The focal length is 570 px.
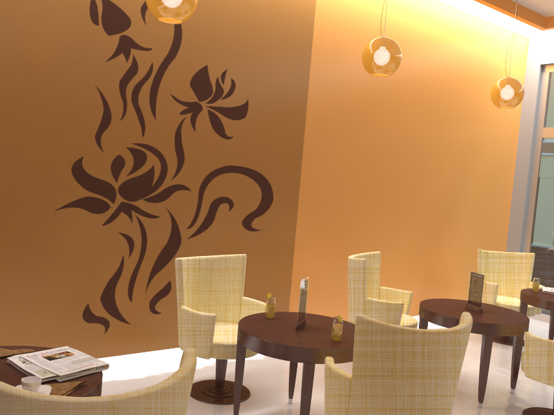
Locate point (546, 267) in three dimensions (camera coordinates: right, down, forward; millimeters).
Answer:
(3674, 816, 7933)

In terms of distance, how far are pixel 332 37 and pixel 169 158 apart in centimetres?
221

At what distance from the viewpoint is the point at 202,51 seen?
487 cm

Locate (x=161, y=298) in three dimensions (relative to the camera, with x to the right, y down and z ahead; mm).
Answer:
(-986, 779, 4856)

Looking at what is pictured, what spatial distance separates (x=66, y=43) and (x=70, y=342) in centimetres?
226

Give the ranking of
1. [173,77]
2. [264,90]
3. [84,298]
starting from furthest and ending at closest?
1. [264,90]
2. [173,77]
3. [84,298]

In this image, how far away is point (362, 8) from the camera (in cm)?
603

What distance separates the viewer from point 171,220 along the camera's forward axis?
4843mm

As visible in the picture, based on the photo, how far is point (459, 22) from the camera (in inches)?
279

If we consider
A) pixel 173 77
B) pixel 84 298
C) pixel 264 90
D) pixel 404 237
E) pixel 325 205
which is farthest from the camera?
pixel 404 237

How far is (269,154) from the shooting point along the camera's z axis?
5442 millimetres

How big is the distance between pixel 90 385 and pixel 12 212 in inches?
78.5

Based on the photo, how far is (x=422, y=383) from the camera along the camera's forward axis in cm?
286

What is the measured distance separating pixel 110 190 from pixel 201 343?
4.66 ft

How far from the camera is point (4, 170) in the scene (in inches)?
156

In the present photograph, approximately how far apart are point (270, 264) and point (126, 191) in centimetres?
168

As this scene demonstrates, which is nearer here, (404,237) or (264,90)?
(264,90)

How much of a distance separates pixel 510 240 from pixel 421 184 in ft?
7.18

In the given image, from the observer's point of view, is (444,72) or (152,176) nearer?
(152,176)

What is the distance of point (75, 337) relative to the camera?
14.5ft

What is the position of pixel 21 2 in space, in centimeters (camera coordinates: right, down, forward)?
(-178, -143, 393)

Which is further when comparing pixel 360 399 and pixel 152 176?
pixel 152 176

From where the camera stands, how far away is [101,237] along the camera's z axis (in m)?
4.47
